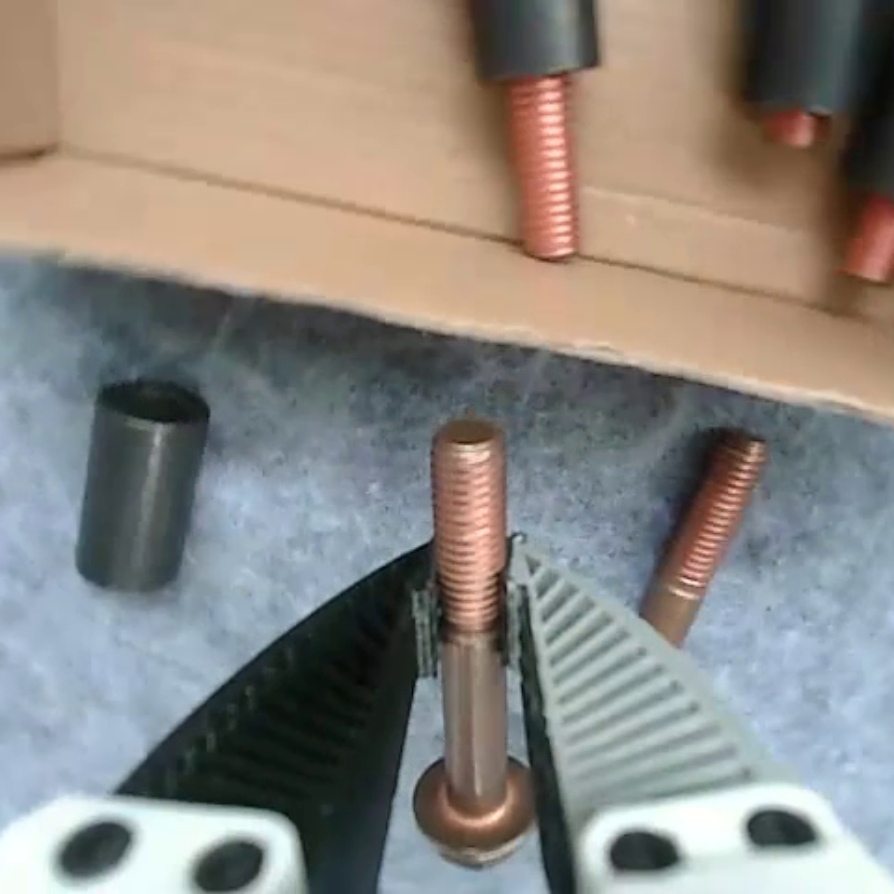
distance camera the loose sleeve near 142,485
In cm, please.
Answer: 13.9 centimeters
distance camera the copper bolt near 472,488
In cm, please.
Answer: 11.0 centimeters
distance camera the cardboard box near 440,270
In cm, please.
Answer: 11.1 centimeters
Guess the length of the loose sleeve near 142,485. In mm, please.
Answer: 36 millimeters
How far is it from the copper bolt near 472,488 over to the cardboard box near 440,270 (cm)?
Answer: 2.9 centimeters
